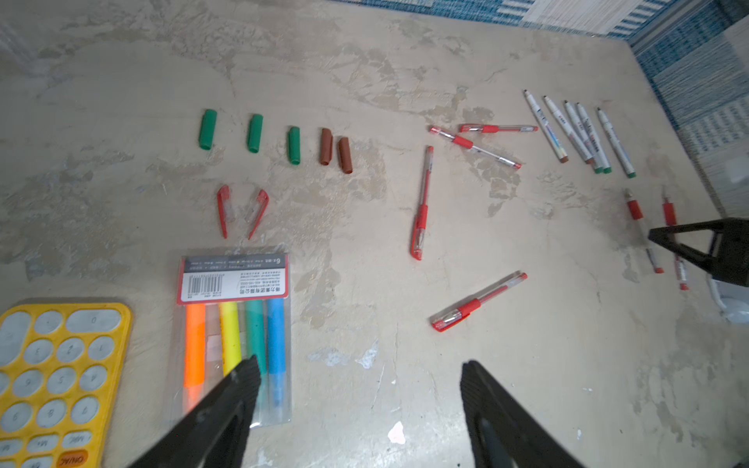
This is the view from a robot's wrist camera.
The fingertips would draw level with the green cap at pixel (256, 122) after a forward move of 25.0 cm.
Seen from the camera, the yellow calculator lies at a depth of 19.8 cm.
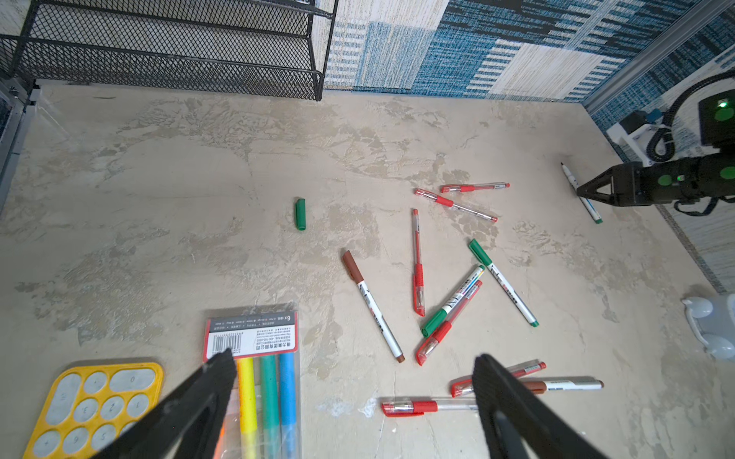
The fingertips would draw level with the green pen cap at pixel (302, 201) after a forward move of 26.7 cm.
